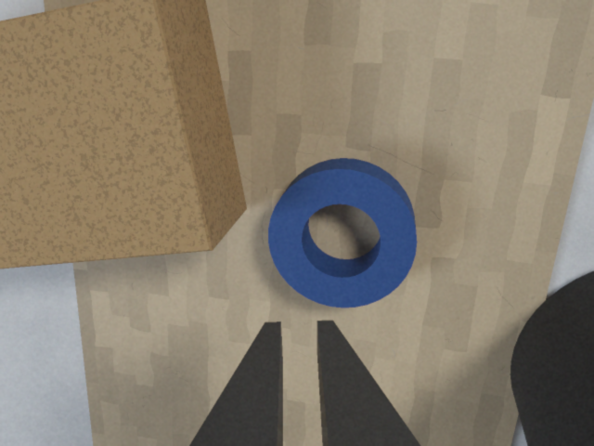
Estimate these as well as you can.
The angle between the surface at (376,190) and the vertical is 90°.
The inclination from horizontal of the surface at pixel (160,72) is 0°.
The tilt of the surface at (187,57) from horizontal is 90°.
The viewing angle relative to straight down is 22°.
